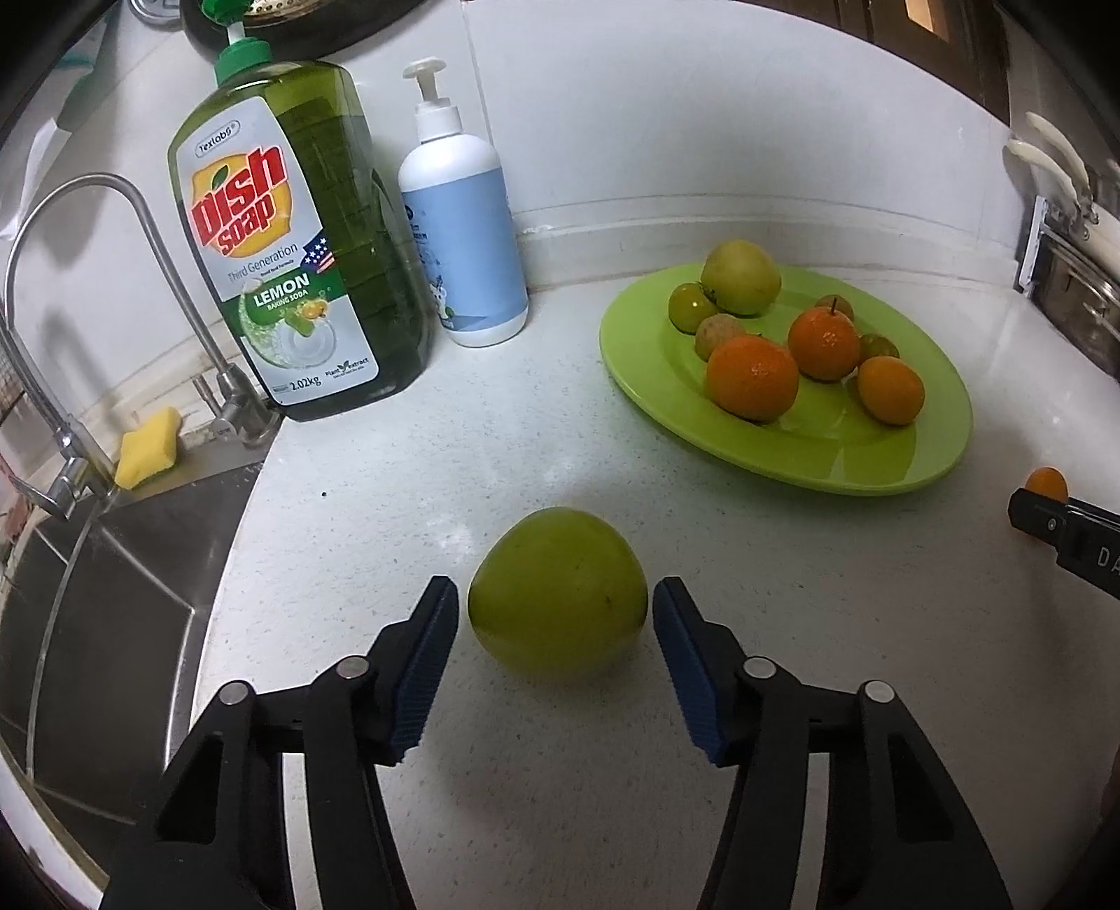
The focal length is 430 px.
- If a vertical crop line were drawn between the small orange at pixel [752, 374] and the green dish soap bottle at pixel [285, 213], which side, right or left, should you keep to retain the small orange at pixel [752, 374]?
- Right
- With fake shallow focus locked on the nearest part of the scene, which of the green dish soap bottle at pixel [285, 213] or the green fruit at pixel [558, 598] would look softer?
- The green dish soap bottle
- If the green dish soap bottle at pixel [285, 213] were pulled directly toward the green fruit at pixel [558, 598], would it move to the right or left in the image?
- Right
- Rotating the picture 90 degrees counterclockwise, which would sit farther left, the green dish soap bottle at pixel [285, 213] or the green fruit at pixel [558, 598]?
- The green dish soap bottle
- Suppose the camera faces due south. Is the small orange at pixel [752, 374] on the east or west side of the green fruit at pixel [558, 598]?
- West
